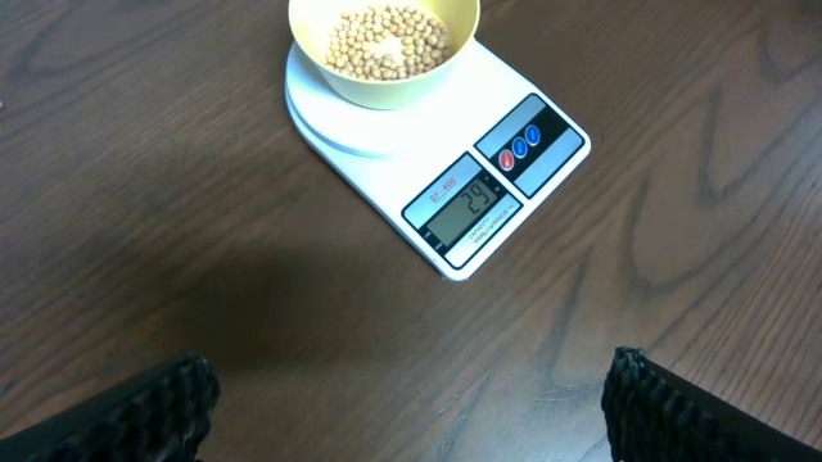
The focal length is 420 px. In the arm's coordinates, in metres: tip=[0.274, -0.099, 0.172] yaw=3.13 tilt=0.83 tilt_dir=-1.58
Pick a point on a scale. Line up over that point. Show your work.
Scale: at (442, 146)
Going straight down, the gripper lands at: (412, 389)
Gap right in the image ≈ 0.020 m
Gap up in the image ≈ 0.159 m
Image right, in the arm's axes = (cos(yaw), sin(yaw)) = (cos(3.13), sin(3.13)) = (-1.000, 0.012)
Image up, in the arm's axes = (-sin(yaw), cos(yaw)) = (-0.012, -1.000)
Move = gap right * image right + gap up * image up = 0.020 * (-1.000, 0.012) + 0.159 * (-0.012, -1.000) = (-0.022, -0.159) m
Target = tip + move = (0.274, -0.099) + (-0.022, -0.159) = (0.252, -0.258) m
Distance to move = sqrt((-0.022)^2 + (-0.159)^2) = 0.161 m
Lined up already (within 0.02 m)? 0.161 >= 0.02, so no
